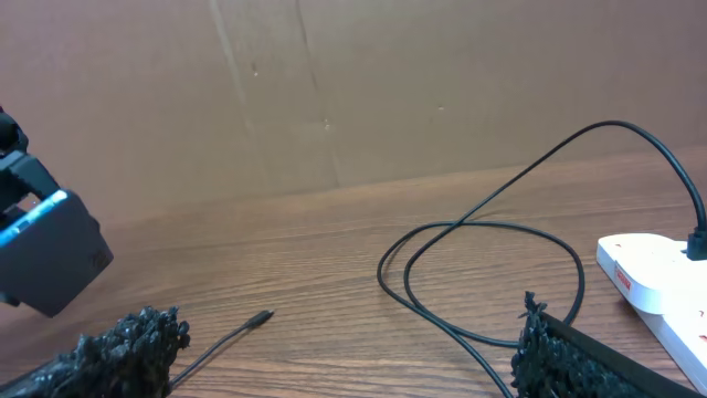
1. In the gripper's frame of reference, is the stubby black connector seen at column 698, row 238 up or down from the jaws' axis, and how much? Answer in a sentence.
The gripper's vertical error to the stubby black connector seen at column 698, row 238, expressed in its own frame, is 6.7 centimetres down.
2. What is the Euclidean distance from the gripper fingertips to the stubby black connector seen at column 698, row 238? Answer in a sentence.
The gap from the gripper tips to the stubby black connector seen at column 698, row 238 is around 31.2 centimetres.
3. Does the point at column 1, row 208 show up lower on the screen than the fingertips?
No.
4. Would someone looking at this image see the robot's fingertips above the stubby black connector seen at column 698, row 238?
No.
